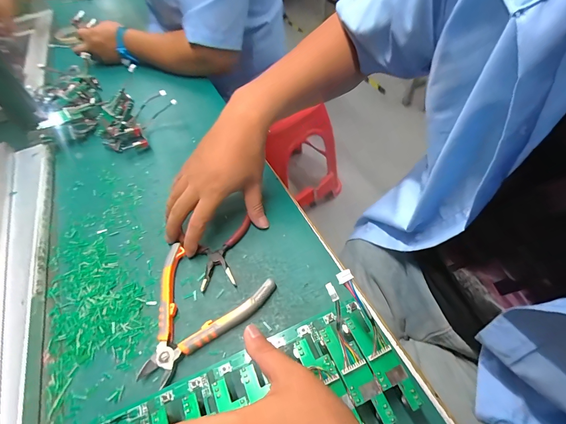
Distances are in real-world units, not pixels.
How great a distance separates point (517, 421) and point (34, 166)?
70.8 centimetres

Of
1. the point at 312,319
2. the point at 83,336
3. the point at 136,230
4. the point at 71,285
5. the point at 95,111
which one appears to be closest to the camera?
the point at 312,319

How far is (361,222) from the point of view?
1.723 feet

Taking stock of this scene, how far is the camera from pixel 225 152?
32.2 centimetres

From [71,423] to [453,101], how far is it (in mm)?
458

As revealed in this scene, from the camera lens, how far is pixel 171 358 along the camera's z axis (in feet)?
0.944

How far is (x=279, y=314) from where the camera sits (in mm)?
317

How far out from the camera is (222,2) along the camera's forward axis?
51.5cm

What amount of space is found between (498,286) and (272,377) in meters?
0.243

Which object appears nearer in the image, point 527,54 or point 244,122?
point 527,54

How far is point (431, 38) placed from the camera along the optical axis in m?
0.264

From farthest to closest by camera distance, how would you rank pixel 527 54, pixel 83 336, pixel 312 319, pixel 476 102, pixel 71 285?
pixel 71 285, pixel 83 336, pixel 312 319, pixel 476 102, pixel 527 54

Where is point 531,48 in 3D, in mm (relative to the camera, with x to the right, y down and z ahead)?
(128, -84, 150)

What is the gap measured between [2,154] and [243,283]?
45.2 centimetres

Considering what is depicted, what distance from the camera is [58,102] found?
52.7 cm

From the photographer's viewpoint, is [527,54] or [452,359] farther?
[452,359]

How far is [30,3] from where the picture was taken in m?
0.860

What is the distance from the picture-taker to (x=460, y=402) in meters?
0.339

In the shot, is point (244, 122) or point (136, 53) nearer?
point (244, 122)

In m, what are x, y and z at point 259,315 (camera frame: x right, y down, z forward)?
(-0.026, 0.112, 0.318)

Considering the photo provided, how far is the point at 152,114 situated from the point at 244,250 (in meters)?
0.323

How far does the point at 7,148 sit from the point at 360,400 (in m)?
0.621

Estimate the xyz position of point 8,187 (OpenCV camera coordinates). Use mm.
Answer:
(-406, -37, 432)
